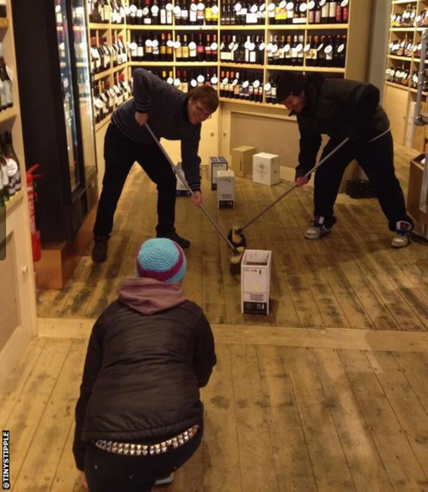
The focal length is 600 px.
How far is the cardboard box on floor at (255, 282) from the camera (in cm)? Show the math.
Edge pixels: (256, 249), (253, 314)
Physical size ≈ 38.8 cm
Apparent size = √((256 - 253)² + (314 - 249)²) = 65 px
Distance = focal length · physical size / apparent size = 600 · 38.8 / 65 = 358.2 cm
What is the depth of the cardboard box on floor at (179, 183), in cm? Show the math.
Edge pixels: (181, 162), (181, 196)
Physical size ≈ 36.6 cm
Apparent size = 196 - 162 = 34 px
Distance = focal length · physical size / apparent size = 600 · 36.6 / 34 = 645.9 cm
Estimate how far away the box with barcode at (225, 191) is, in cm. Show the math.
Edge pixels: (226, 170), (225, 208)
Physical size ≈ 38.0 cm
Apparent size = √((226 - 225)² + (208 - 170)²) = 38 px
Distance = focal length · physical size / apparent size = 600 · 38.0 / 38 = 600.0 cm
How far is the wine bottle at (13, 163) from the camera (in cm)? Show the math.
Edge pixels: (9, 131), (14, 194)
Physical size ≈ 30.9 cm
Apparent size = √((14 - 9)² + (194 - 131)²) = 63 px
Distance = focal length · physical size / apparent size = 600 · 30.9 / 63 = 294.3 cm
